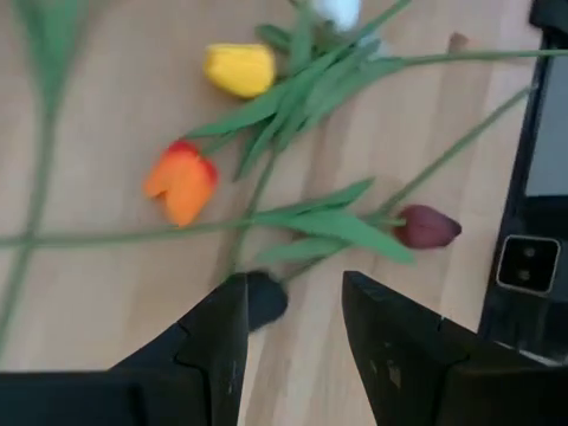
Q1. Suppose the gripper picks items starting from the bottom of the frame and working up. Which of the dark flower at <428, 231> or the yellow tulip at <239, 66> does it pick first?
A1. The dark flower.

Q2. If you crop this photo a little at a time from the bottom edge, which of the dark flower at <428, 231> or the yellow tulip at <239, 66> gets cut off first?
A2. The dark flower.

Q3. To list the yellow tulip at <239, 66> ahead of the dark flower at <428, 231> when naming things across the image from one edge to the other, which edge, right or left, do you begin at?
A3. Left.

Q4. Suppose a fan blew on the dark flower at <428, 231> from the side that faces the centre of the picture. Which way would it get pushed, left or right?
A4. Right.

